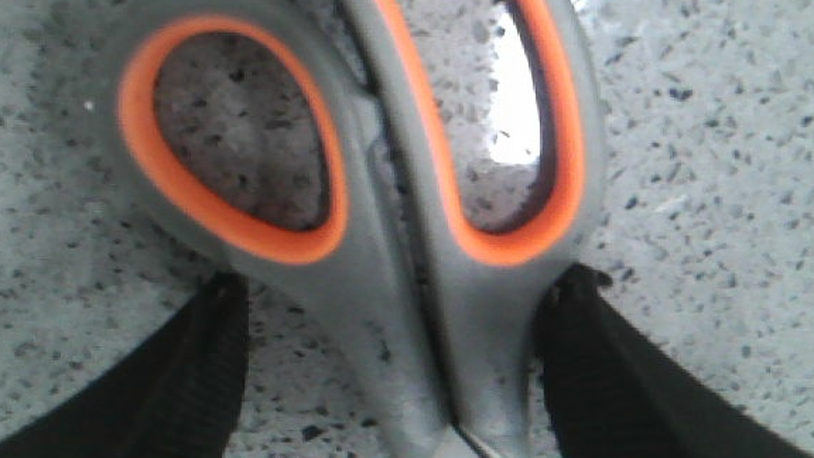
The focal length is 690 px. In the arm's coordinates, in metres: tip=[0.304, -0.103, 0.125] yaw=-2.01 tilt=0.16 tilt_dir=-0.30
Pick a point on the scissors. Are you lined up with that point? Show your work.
Scissors: pixel (450, 414)
Spot straight below the gripper: (397, 326)
Gap right in the image ~ 0.010 m
Gap up in the image ~ -0.017 m
Image right, in the arm's axes = (cos(yaw), sin(yaw)) = (cos(-2.01), sin(-2.01)) = (-0.425, -0.905)
Image up, in the arm's axes = (-sin(yaw), cos(yaw)) = (0.905, -0.425)
Move = gap right * image right + gap up * image up = 0.010 * (-0.425, -0.905) + (-0.017) * (0.905, -0.425) = (-0.020, -0.002) m
Target = tip + move = (0.304, -0.103) + (-0.020, -0.002) = (0.284, -0.105) m
Distance to move = sqrt((-0.020)**2 + (-0.002)**2) = 0.02010 m
Lined up (within 0.02 m)? 0.02010 >= 0.02, so no
